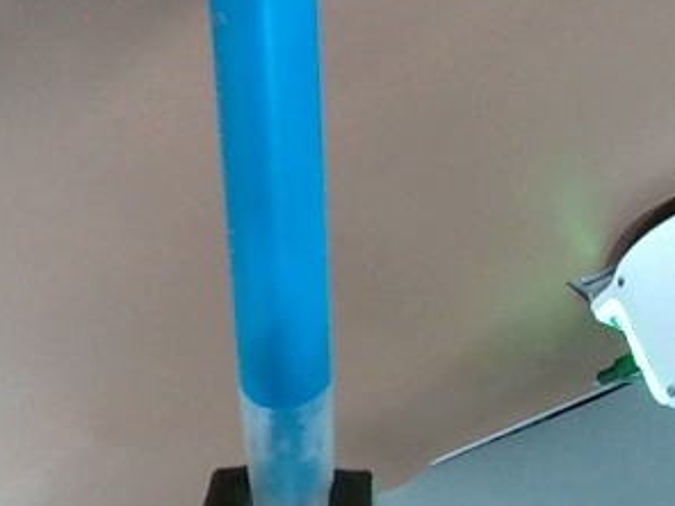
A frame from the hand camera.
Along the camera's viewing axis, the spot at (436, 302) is 603 millimeters out.
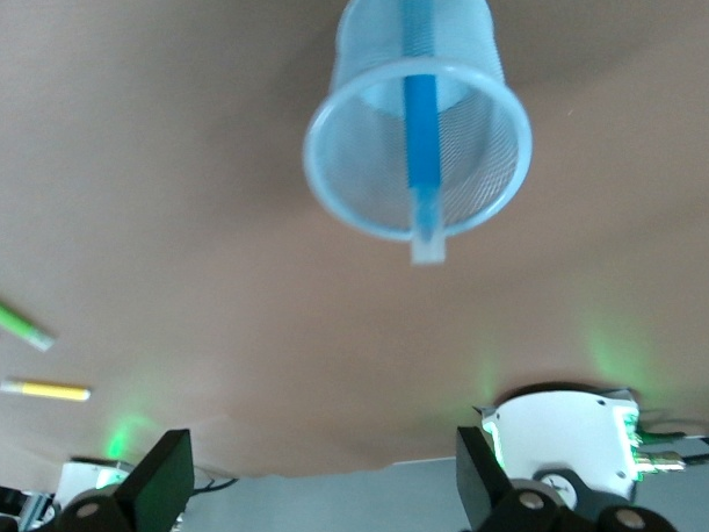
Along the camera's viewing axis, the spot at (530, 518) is 96 millimeters out.
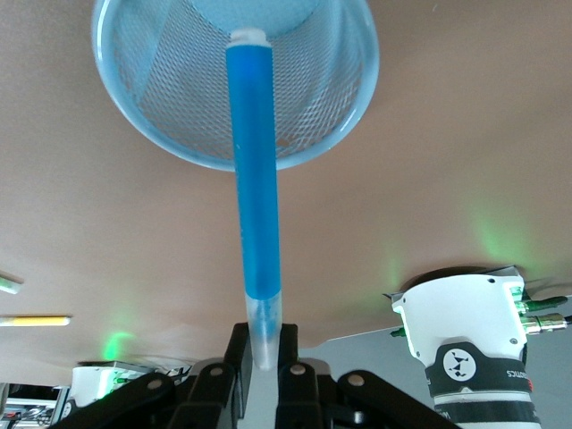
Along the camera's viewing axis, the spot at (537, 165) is 293 millimeters out.
